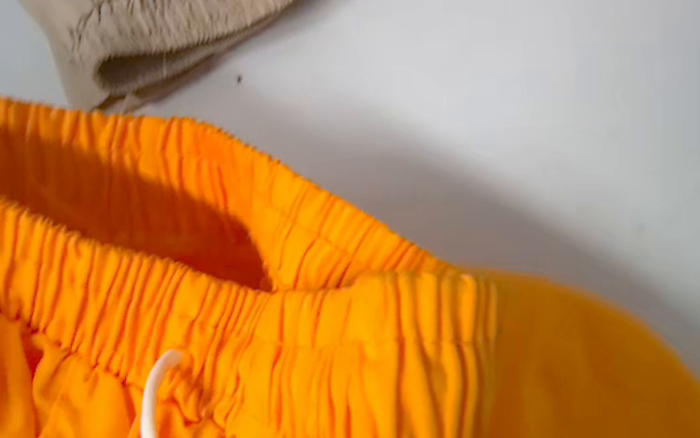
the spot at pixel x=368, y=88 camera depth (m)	0.345
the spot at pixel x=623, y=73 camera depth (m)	0.321
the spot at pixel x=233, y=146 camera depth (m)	0.195
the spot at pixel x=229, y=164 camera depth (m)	0.197
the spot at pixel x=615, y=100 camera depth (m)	0.313
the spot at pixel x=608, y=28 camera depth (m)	0.339
